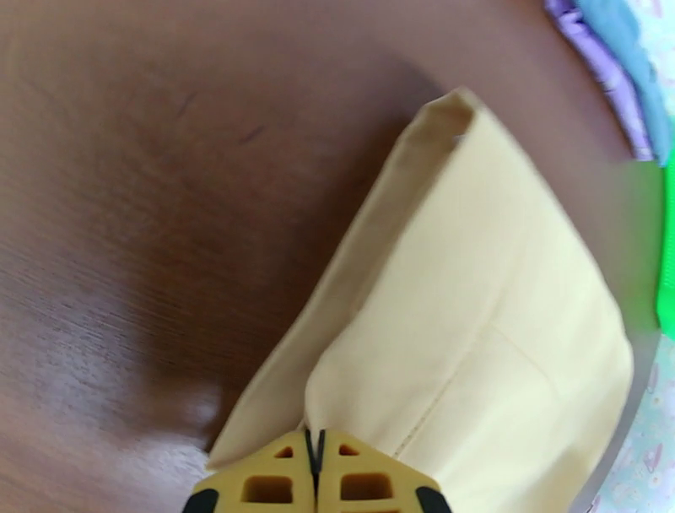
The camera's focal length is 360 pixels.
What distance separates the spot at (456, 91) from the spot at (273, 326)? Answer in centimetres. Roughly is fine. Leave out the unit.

12

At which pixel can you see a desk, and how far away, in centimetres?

(169, 211), 10 cm

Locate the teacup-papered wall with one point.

not visible

